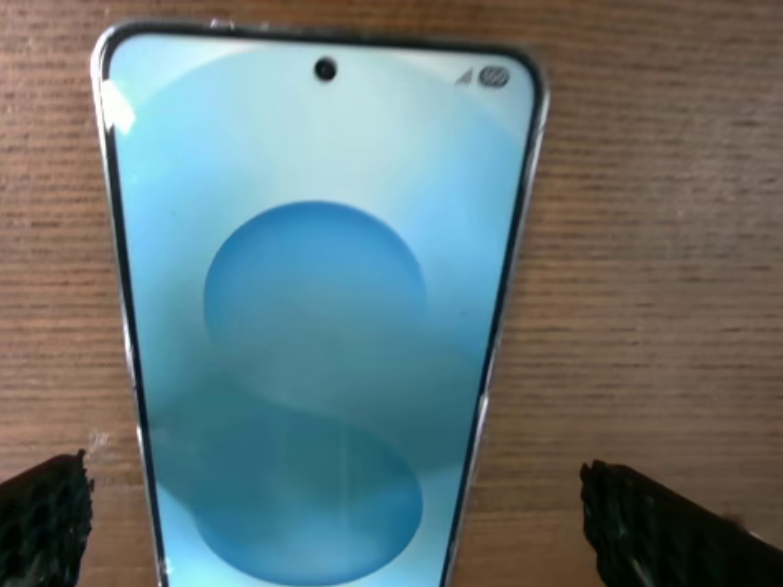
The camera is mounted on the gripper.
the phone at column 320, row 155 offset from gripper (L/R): left: 0.4 centimeters
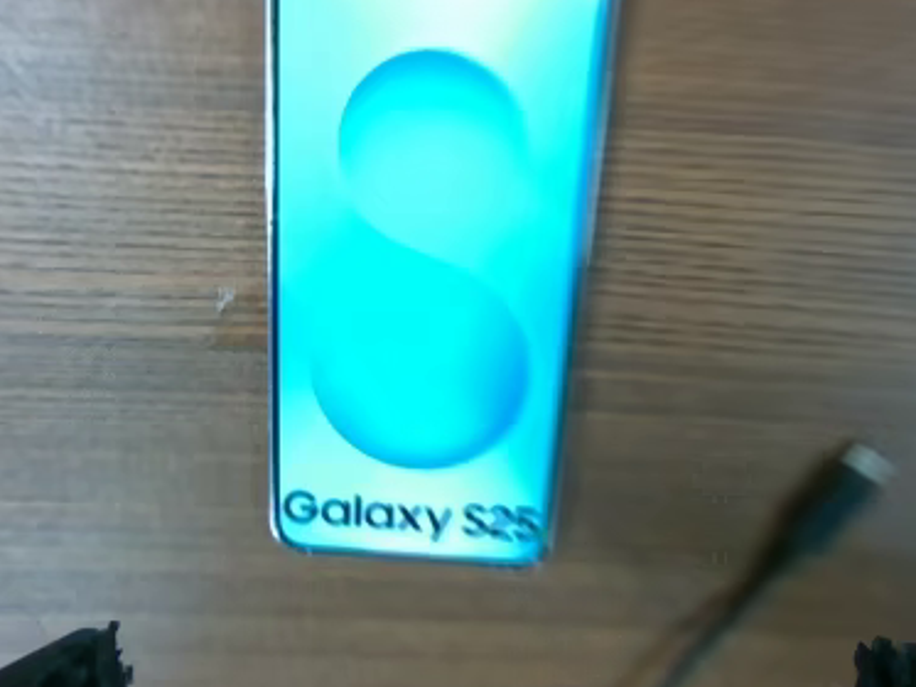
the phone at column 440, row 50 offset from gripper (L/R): left: 1.4 centimeters
